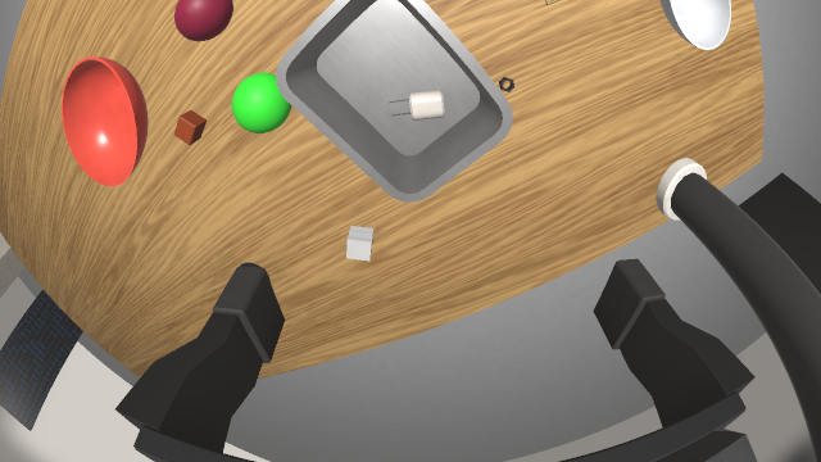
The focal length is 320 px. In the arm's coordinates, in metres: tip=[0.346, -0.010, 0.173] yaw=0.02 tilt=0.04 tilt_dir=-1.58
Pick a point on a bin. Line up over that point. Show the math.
Bin: pixel (388, 73)
Where the gripper would land: (422, 110)
Error right in the image ~ -0.030 m
Error up in the image ~ 0.031 m
Image right, in the arm's axes = (cos(yaw), sin(yaw)) = (cos(0.02), sin(0.02)) = (1.000, 0.020)
Image up, in the arm's axes = (-sin(yaw), cos(yaw)) = (-0.020, 1.000)
Move = error right * image right + error up * image up = -0.030 * (1.000, 0.020) + 0.031 * (-0.020, 1.000) = (-0.031, 0.030) m
Goal = tip + move = (0.346, -0.010) + (-0.031, 0.030) = (0.315, 0.020) m
Length of the move = sqrt((-0.031)**2 + 0.030**2) = 0.043 m
Lined up already (within 0.02 m)? 0.043 >= 0.02, so no
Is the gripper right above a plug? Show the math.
Plug: pixel (423, 105)
Where the gripper would land: (422, 110)
Error right in the image ~ 0.001 m
Error up in the image ~ 0.004 m
Image right, in the arm's axes = (cos(yaw), sin(yaw)) = (cos(0.02), sin(0.02)) = (1.000, 0.020)
Image up, in the arm's axes = (-sin(yaw), cos(yaw)) = (-0.020, 1.000)
Move = error right * image right + error up * image up = 0.001 * (1.000, 0.020) + 0.004 * (-0.020, 1.000) = (0.001, 0.004) m
Goal = tip + move = (0.346, -0.010) + (0.001, 0.004) = (0.347, -0.006) m
Length of the move = sqrt(0.001**2 + 0.004**2) = 0.004 m
Lined up (within 0.02 m)? 0.004 < 0.02, so yes
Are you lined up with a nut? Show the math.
Nut: pixel (511, 87)
Where the gripper would land: (422, 110)
Error right in the image ~ 0.083 m
Error up in the image ~ 0.020 m
Image right, in the arm's axes = (cos(yaw), sin(yaw)) = (cos(0.02), sin(0.02)) = (1.000, 0.020)
Image up, in the arm's axes = (-sin(yaw), cos(yaw)) = (-0.020, 1.000)
Move = error right * image right + error up * image up = 0.083 * (1.000, 0.020) + 0.020 * (-0.020, 1.000) = (0.083, 0.022) m
Goal = tip + move = (0.346, -0.010) + (0.083, 0.022) = (0.429, 0.012) m
Length of the move = sqrt(0.083**2 + 0.022**2) = 0.086 m
Lined up (within 0.02 m)? 0.086 >= 0.02, so no
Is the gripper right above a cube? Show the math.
Cube: pixel (190, 127)
Where the gripper would land: (422, 110)
Error right in the image ~ -0.238 m
Error up in the image ~ 0.007 m (as if seen from straight overhead; perspective puts the point's pixel below the landing spot)
Image right, in the arm's axes = (cos(yaw), sin(yaw)) = (cos(0.02), sin(0.02)) = (1.000, 0.020)
Image up, in the arm's axes = (-sin(yaw), cos(yaw)) = (-0.020, 1.000)
Move = error right * image right + error up * image up = -0.238 * (1.000, 0.020) + 0.007 * (-0.020, 1.000) = (-0.238, 0.002) m
Goal = tip + move = (0.346, -0.010) + (-0.238, 0.002) = (0.108, -0.008) m
Length of the move = sqrt((-0.238)**2 + 0.002**2) = 0.238 m
Lined up (within 0.02 m)? 0.238 >= 0.02, so no
